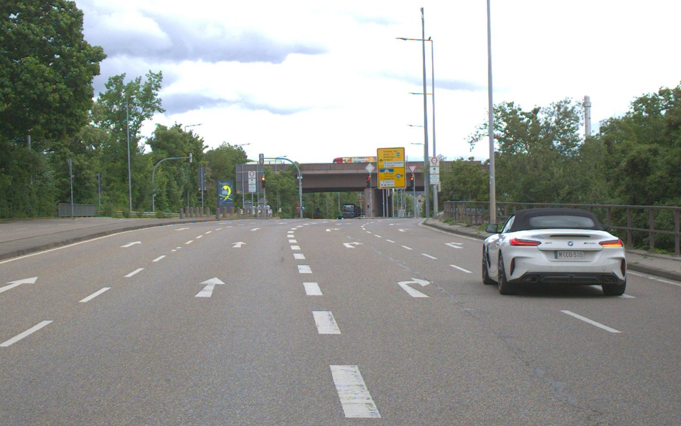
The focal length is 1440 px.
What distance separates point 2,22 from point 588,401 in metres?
68.5

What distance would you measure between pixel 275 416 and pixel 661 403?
290 centimetres

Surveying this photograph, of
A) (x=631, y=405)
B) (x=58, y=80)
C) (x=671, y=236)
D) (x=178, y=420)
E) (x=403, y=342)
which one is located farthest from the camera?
(x=58, y=80)

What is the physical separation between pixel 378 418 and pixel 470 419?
0.64m

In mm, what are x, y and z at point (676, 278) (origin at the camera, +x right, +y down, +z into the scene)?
(6102, 1183, 26264)

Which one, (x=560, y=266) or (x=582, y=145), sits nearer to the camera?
(x=560, y=266)

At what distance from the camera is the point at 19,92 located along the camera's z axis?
76.0 m

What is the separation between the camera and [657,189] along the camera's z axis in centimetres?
3637

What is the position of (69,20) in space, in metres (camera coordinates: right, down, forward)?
(-14.80, -10.44, 78.22)

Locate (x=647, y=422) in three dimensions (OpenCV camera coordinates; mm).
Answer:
(2108, 1423, 9918)

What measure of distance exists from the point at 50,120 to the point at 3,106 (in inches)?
143

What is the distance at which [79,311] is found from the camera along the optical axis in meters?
19.0

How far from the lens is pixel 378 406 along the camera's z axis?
10.6 m

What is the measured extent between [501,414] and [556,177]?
42502mm

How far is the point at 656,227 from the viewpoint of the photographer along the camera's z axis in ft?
115

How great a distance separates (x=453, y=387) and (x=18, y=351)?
4.76 m

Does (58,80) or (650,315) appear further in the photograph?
(58,80)

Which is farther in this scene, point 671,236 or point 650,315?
point 671,236

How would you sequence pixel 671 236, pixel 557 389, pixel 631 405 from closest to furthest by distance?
1. pixel 631 405
2. pixel 557 389
3. pixel 671 236

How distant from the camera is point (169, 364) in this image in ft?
43.0

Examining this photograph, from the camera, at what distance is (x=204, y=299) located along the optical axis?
2108cm

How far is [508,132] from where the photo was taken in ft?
190

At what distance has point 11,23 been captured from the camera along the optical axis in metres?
76.0
